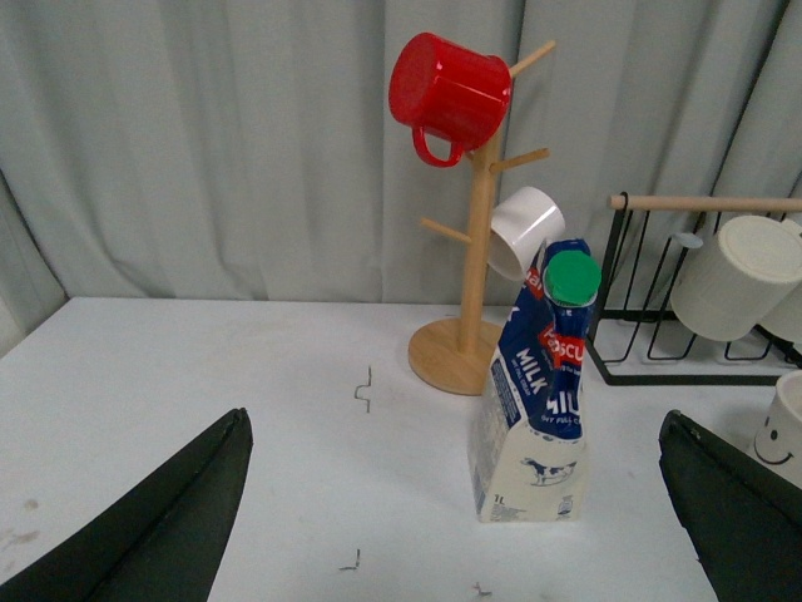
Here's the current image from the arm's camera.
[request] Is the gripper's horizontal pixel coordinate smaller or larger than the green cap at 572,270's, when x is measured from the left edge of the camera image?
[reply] Smaller
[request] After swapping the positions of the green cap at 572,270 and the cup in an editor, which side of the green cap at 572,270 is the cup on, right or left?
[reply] Right
